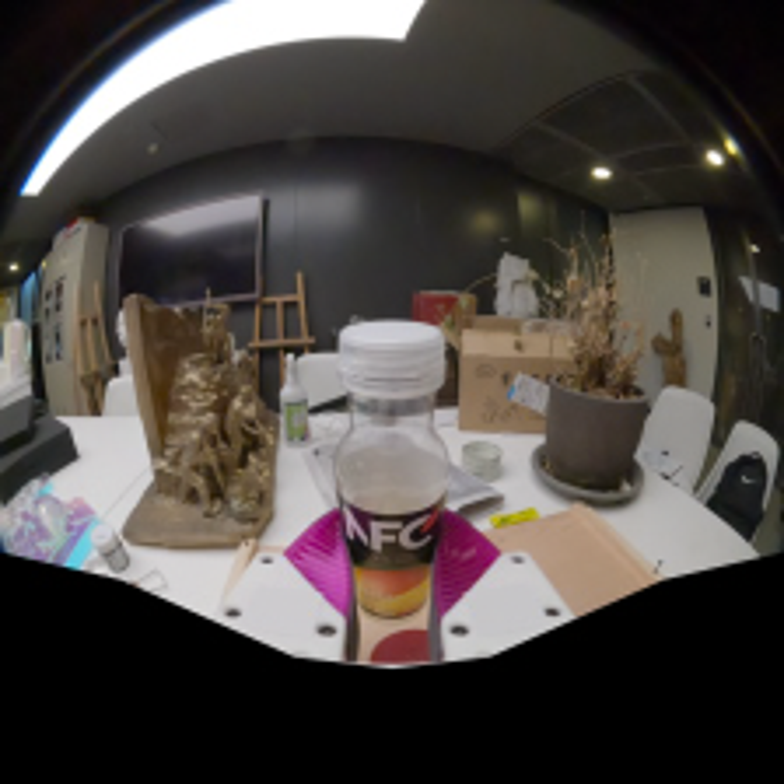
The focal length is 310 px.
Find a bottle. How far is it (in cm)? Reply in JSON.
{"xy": [390, 463], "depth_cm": 10.0}
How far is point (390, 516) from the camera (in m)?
0.104
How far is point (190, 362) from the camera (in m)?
0.523
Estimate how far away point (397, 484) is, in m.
0.101
